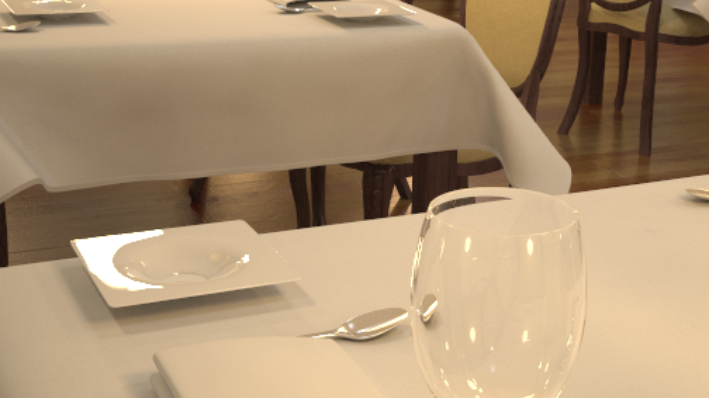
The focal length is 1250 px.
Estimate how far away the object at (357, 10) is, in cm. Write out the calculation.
Opposite edges: (315, 9), (414, 10)
True size ≈ 18.7 cm
Size in the image = √((414 − 315)² + (10 − 9)²) = 99 px
Distance = focal length × true size ÷ size in the image = 1250 × 18.7 ÷ 99 = 236.1 cm
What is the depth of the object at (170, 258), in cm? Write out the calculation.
Opposite edges: (90, 276), (277, 252)
True size ≈ 16.4 cm
Size in the image = √((277 − 90)² + (276 − 252)²) = 189 px
Distance = focal length × true size ÷ size in the image = 1250 × 16.4 ÷ 189 = 108.5 cm
